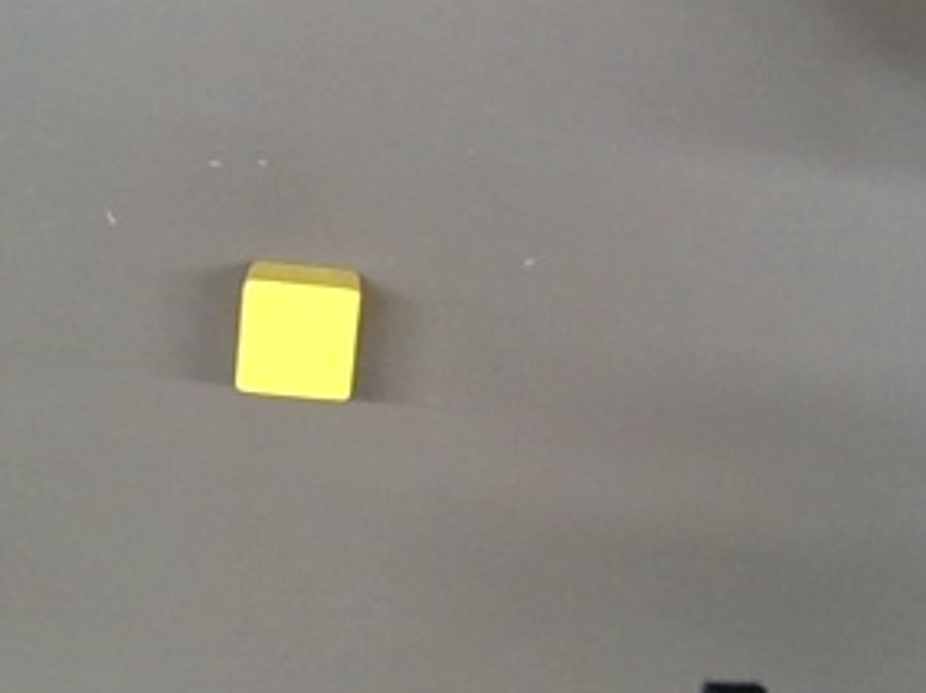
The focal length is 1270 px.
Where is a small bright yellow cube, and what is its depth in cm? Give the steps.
Pixel: (296, 348)
Endpoints: (292, 397), (305, 267)
Span in pixels = √((305 − 292)² + (397 − 267)²) = 131 px
Real span ≈ 5.7 cm
Depth = focal length × real span / span in pixels = 1270 × 5.7 / 131 = 55.3 cm
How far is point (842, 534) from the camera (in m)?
0.625
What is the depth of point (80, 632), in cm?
61.5
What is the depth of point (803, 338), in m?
0.607
